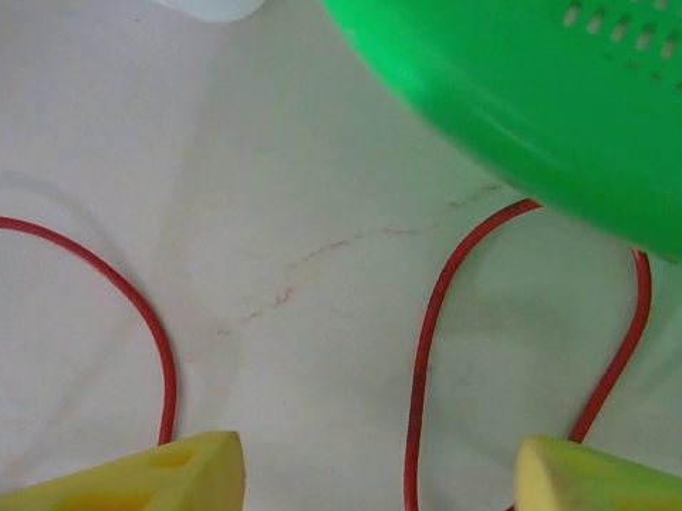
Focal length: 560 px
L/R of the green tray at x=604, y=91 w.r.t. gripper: Right.
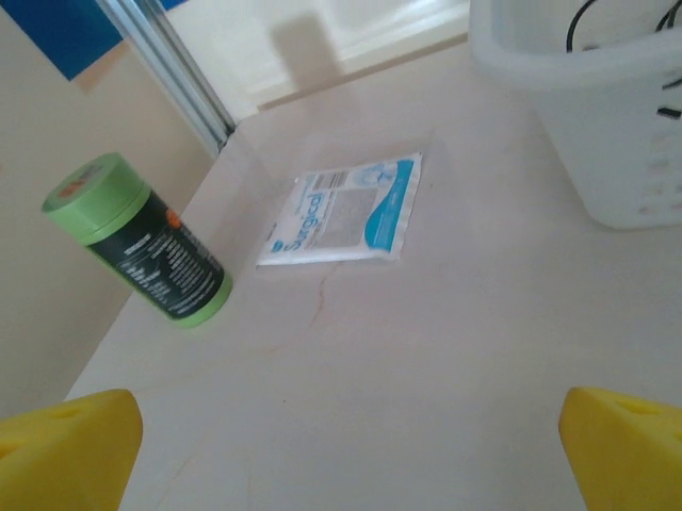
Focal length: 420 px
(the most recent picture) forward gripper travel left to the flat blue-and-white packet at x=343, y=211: 7.7 in.
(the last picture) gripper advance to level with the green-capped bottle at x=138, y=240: 5.4 in.
